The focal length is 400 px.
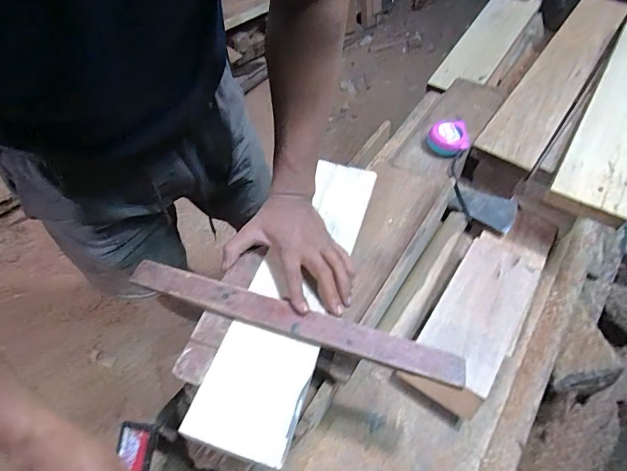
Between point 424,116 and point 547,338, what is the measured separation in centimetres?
45.8

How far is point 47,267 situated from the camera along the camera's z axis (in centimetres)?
141.4

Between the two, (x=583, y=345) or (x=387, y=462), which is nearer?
(x=387, y=462)

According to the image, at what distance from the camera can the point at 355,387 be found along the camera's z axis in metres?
0.560

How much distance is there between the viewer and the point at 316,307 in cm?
47.6

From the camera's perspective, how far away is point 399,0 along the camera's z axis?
245.3 centimetres

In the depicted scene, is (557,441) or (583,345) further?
(557,441)

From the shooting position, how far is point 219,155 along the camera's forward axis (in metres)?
0.619

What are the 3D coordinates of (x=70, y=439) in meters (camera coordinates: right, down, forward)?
(-0.234, 0.196, 0.368)

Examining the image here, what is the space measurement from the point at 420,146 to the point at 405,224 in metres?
0.192

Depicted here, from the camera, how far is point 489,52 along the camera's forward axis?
949mm

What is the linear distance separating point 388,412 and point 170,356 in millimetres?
853

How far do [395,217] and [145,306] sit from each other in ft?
2.996

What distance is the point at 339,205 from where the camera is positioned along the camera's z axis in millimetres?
598

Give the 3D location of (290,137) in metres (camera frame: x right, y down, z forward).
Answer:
(-0.029, -0.118, 0.490)

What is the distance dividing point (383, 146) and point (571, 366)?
0.526m

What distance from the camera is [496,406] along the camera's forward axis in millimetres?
561

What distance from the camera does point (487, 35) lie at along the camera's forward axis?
38.88 inches

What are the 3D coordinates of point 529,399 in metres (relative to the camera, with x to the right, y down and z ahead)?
(0.305, 0.233, 0.578)

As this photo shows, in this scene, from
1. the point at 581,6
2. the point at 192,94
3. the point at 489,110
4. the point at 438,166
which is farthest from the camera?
the point at 581,6

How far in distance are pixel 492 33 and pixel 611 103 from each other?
33.4 cm

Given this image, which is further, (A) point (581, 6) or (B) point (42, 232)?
(B) point (42, 232)

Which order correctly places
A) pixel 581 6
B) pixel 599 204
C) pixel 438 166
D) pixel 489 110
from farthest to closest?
pixel 581 6 → pixel 489 110 → pixel 438 166 → pixel 599 204
